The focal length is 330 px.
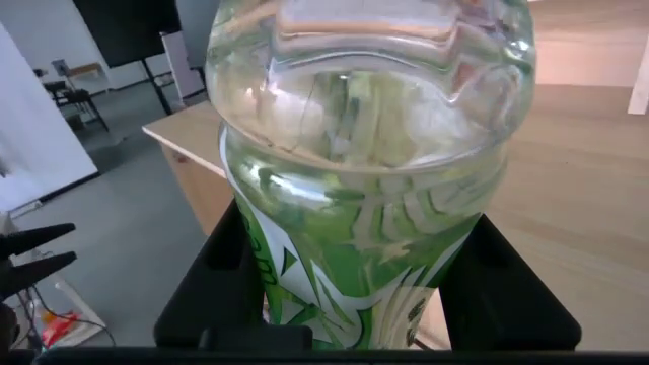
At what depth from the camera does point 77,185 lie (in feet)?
9.854

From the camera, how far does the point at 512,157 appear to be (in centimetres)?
44.3

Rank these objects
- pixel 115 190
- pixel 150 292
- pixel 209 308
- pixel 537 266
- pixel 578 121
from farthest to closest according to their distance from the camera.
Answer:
1. pixel 115 190
2. pixel 150 292
3. pixel 578 121
4. pixel 537 266
5. pixel 209 308

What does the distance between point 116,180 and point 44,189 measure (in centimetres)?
53.4

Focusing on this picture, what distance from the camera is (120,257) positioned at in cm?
194.5

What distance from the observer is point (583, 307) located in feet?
0.841

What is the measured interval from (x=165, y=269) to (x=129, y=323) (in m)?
0.312

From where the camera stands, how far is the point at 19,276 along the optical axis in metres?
0.398

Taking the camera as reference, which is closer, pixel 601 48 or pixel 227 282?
pixel 227 282

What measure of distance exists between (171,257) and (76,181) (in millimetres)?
1817

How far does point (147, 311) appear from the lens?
1.525 m

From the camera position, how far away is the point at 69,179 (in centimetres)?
289.0

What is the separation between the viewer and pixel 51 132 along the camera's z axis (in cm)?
274.4

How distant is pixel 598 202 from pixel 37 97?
11.598 feet

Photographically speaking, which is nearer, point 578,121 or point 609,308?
point 609,308

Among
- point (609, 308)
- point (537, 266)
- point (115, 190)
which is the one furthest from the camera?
point (115, 190)

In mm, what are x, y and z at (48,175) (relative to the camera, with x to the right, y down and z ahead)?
(-2327, -60, 2782)

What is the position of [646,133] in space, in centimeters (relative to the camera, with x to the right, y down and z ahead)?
(40.7, -6.3, 41.5)

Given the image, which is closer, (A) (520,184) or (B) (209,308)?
(B) (209,308)

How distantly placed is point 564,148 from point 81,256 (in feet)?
8.116

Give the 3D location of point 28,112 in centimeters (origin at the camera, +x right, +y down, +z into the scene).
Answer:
(-235.0, -56.7, 262.6)

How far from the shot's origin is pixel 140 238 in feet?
6.715

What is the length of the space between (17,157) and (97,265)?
1487 millimetres
